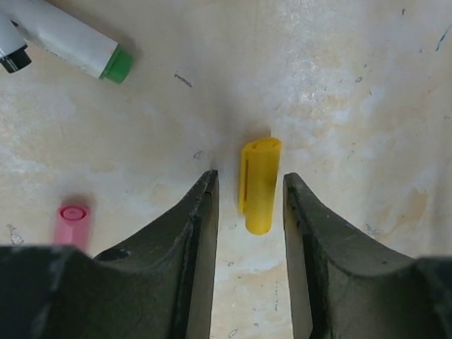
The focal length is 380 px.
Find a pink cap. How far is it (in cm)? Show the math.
Position in the image: (72, 225)
Edges: (56, 224), (89, 229)
Span in the image = sqrt((89 - 56)**2 + (229 - 224)**2) = 33 px
Real span ~ 1.2 cm
Depth = focal length * real span / span in the image = 380 * 1.2 / 33 = 13.8 cm
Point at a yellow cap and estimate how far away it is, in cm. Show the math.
Position in the image: (261, 153)
Edges: (240, 183), (275, 187)
Span in the image = sqrt((275 - 240)**2 + (187 - 183)**2) = 35 px
Real span ~ 1.4 cm
Depth = focal length * real span / span in the image = 380 * 1.4 / 35 = 15.2 cm
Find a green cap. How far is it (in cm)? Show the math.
Position in the image: (118, 67)
Edges: (111, 79), (126, 51)
Span in the image = sqrt((126 - 111)**2 + (79 - 51)**2) = 32 px
Real span ~ 1.0 cm
Depth = focal length * real span / span in the image = 380 * 1.0 / 32 = 11.9 cm
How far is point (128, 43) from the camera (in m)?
0.126
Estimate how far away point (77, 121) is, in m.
0.134
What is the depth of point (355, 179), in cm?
17.0
